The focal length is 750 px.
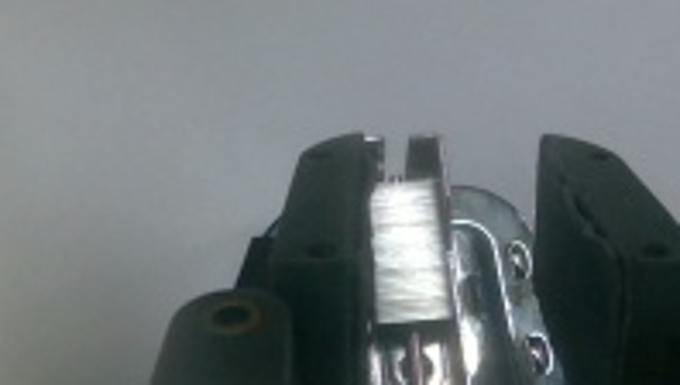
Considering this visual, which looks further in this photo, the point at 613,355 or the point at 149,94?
the point at 149,94

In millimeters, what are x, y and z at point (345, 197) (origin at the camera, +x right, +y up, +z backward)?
(1, -1, -90)

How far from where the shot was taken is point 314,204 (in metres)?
0.089

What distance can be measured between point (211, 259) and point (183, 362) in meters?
0.093

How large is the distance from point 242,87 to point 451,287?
0.101 meters

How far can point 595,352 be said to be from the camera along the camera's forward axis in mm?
76

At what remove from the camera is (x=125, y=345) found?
150mm

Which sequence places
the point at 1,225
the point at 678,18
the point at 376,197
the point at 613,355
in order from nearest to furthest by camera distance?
the point at 613,355 < the point at 376,197 < the point at 1,225 < the point at 678,18

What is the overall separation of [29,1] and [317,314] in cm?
15.7

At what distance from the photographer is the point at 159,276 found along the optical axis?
156 mm

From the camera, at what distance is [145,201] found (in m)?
0.166

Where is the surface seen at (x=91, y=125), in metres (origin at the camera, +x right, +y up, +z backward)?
(-0.057, 0.016, -0.176)

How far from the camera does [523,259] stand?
0.382 ft

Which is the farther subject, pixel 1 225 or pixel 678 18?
pixel 678 18

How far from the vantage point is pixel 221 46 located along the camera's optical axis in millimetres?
187

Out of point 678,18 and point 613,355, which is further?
point 678,18

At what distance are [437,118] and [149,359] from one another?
8.1 cm

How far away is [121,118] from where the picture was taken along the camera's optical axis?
0.177 m

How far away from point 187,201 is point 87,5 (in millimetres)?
68

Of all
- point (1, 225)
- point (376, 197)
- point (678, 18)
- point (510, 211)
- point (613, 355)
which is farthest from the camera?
point (678, 18)

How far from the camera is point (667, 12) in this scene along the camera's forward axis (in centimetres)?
18.6

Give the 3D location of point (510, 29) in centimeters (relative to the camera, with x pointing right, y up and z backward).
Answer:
(4.4, 4.2, -18.6)

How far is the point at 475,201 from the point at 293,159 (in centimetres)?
5.5
